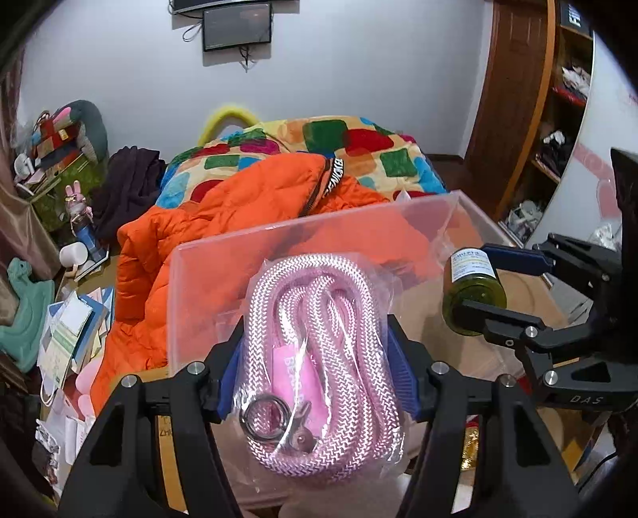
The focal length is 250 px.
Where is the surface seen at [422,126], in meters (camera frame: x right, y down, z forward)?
(0.890, -1.137, 1.768)

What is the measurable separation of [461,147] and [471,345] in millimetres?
2583

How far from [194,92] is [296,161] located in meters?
1.38

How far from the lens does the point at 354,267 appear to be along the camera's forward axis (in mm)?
119

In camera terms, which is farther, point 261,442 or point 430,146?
point 430,146

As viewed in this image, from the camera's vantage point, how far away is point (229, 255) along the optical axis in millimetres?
165

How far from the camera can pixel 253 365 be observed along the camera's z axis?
0.09 meters

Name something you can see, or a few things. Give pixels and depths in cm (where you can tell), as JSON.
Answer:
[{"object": "wardrobe", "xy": [514, 99]}, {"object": "plastic bag", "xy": [319, 347], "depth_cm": 9.6}]

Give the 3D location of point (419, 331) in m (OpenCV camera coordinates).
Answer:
(0.085, 0.063, 0.190)

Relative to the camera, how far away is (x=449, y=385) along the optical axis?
0.06 m

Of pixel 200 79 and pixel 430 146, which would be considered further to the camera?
pixel 430 146

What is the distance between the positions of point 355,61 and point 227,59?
833 mm

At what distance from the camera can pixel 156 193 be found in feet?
2.16

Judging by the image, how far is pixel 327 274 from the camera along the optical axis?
0.393ft

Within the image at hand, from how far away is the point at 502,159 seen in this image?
156.9cm

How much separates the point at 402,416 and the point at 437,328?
0.436ft

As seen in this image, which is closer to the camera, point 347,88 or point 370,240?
point 370,240

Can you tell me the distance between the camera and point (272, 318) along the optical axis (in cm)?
10.4
